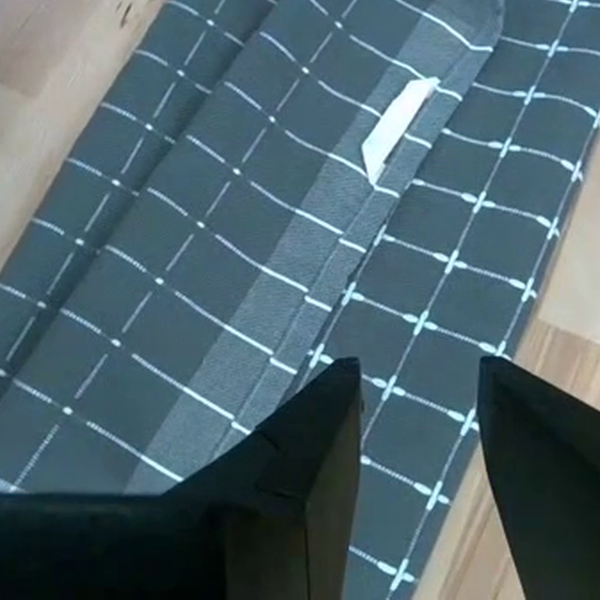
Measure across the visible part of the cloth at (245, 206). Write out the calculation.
Actual span ~ 22.1 cm
Opposite edges: (80, 137), (526, 325)
Span in pixels = sqrt((526 - 80)**2 + (325 - 137)**2) = 484 px
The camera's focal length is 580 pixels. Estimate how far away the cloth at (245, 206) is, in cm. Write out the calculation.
Depth = focal length * actual span / span in pixels = 580 * 22.1 / 484 = 26.5 cm
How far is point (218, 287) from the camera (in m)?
0.26
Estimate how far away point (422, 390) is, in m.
0.24
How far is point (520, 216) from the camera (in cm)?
26.6
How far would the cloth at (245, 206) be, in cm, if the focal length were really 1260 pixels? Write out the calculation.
Depth = focal length * actual span / span in pixels = 1260 * 22.1 / 484 = 57.5 cm
